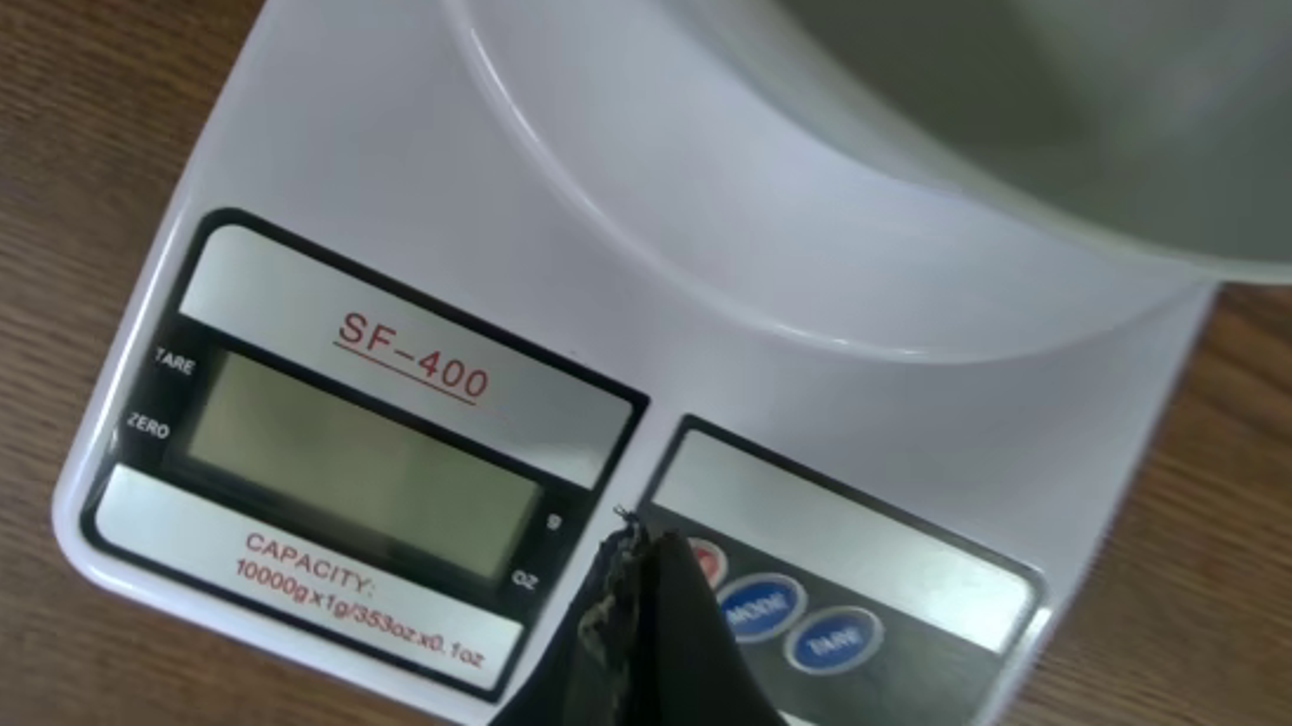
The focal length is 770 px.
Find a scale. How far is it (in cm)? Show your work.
Location: (536, 300)
Opposite edges: (192, 161), (1085, 567)
Size in pixels = sqrt((1085 - 192)^2 + (567 - 161)^2) = 981 px
Real size ≈ 15.2 cm
Depth = focal length * real size / size in pixels = 770 * 15.2 / 981 = 11.9 cm
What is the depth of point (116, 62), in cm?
12.5
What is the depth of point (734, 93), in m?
0.098
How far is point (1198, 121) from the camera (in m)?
0.095
